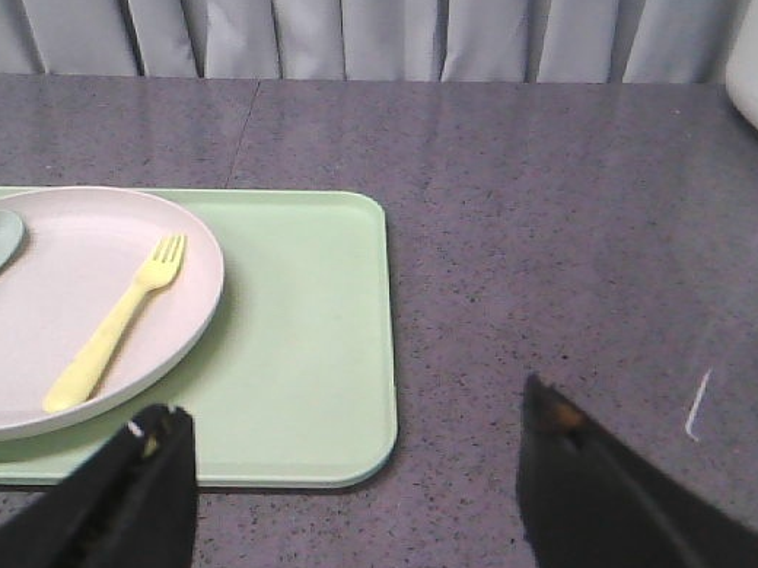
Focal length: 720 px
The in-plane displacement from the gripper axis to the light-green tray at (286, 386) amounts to 3.4 centimetres left and 14.3 centimetres down.
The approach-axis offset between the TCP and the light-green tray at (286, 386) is 25.7 centimetres.
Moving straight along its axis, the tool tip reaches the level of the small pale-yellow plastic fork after 24.7 centimetres.
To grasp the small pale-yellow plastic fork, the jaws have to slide left.
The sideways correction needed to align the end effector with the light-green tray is 3.4 centimetres left.
